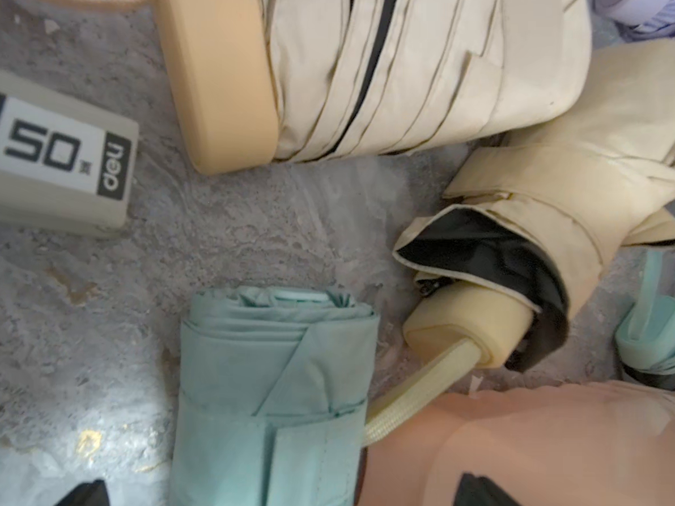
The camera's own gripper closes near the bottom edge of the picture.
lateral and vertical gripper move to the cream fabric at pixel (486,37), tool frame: 65 millimetres right; 97 millimetres up
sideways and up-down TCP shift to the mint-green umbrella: 1 millimetre left / 23 millimetres up
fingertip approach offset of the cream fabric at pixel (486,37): 79 millimetres
